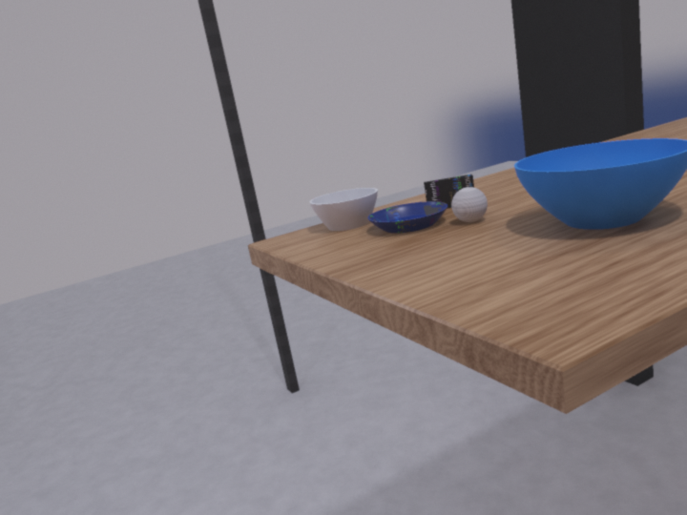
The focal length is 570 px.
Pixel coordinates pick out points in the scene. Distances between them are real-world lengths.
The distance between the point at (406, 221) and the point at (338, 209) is 10.4 centimetres.
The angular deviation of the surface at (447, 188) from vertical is 0°.
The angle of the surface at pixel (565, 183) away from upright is 19°.
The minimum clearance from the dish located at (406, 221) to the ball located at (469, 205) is 0.8 centimetres.
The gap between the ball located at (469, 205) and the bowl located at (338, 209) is 10.9 centimetres.
